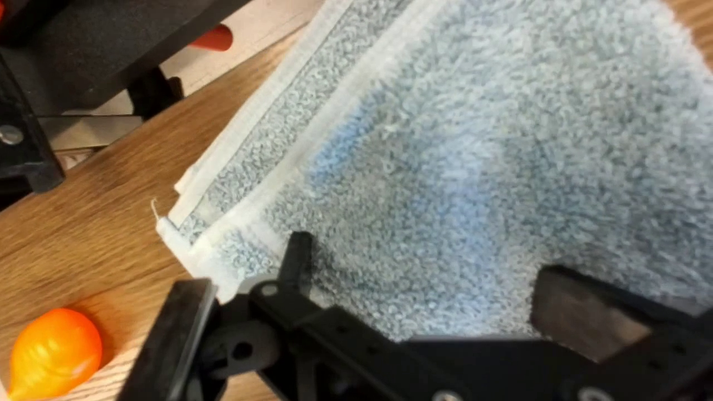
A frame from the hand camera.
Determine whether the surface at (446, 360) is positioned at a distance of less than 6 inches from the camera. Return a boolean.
true
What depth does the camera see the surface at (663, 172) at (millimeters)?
117 millimeters
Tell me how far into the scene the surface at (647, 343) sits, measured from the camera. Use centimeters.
8.4 centimeters
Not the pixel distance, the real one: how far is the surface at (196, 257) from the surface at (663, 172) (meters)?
0.172 meters
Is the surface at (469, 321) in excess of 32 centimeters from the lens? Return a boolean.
false
